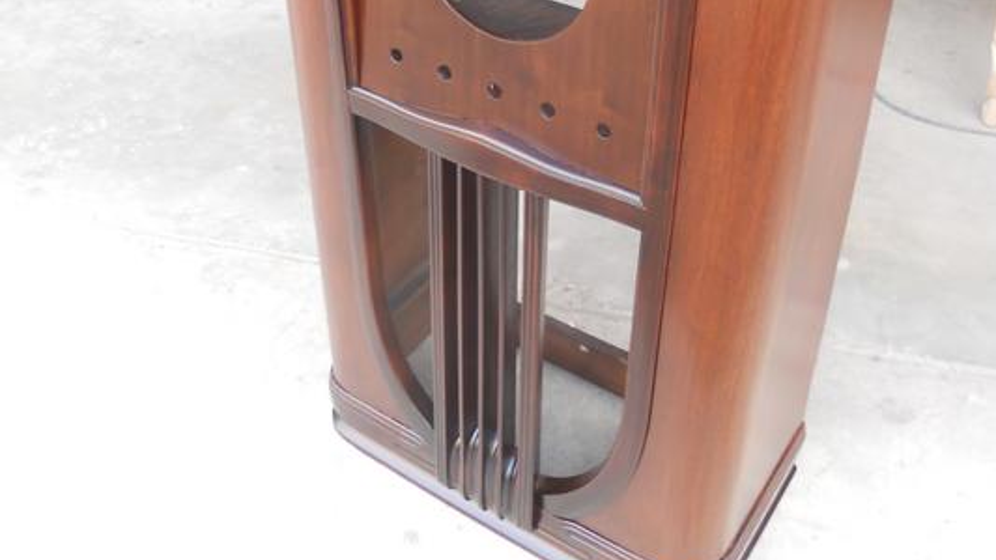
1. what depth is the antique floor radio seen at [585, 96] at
157.9 centimeters.
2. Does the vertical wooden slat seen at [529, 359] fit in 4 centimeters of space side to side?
Yes.
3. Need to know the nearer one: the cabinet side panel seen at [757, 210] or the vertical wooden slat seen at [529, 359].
The cabinet side panel.
